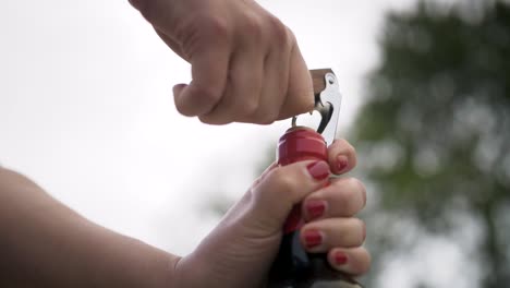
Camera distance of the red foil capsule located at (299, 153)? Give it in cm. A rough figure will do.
Approx. 68 centimetres
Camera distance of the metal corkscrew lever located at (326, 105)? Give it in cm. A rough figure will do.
Approx. 71 centimetres
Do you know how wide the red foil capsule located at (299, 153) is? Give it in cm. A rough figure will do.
Approx. 3 centimetres
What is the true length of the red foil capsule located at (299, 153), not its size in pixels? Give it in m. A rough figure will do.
Approx. 0.06 metres
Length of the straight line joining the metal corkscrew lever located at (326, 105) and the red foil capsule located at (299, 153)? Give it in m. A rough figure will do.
Approx. 0.05 metres
